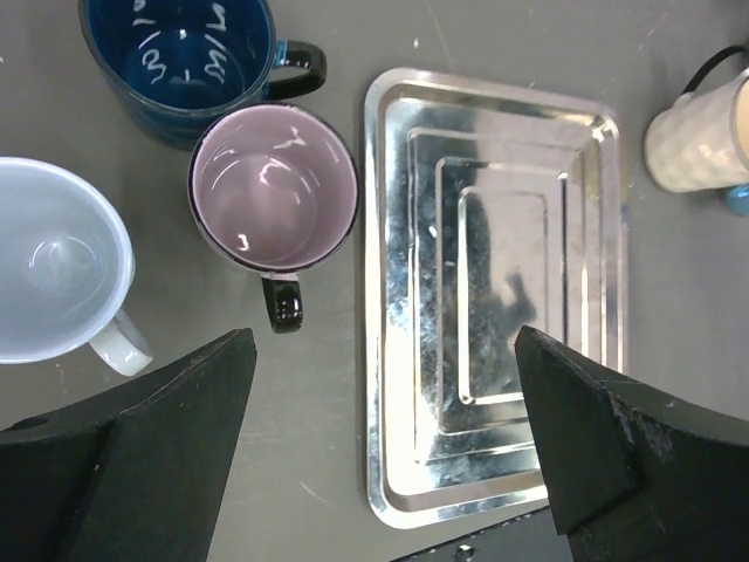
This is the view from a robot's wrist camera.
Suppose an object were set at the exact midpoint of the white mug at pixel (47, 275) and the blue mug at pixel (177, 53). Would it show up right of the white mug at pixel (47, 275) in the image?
yes
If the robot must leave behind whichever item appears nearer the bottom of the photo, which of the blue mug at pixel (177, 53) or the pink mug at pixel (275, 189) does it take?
the blue mug
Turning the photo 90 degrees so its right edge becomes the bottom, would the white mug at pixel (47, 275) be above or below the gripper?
above
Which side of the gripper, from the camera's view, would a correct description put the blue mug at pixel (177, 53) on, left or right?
left
